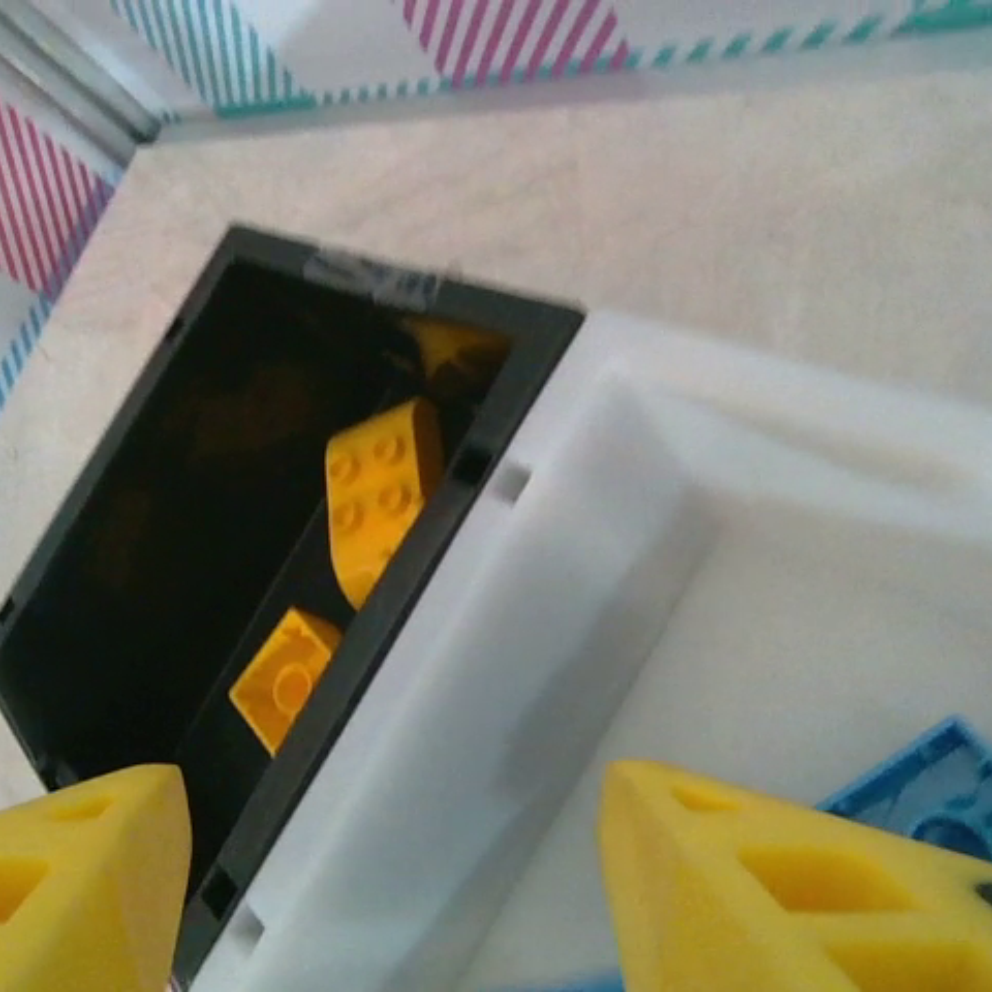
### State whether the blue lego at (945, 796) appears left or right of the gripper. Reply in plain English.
With the gripper as reference, the blue lego at (945, 796) sits to the right.

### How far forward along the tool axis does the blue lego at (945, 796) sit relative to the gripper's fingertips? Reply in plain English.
The forward distance from the fingertips along the tool axis to the blue lego at (945, 796) is 3.4cm.

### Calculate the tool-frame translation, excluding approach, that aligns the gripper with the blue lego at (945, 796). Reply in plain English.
To center the blue lego at (945, 796) on the tool axis, the gripper moves 9.6cm to the right and 3.5cm down.

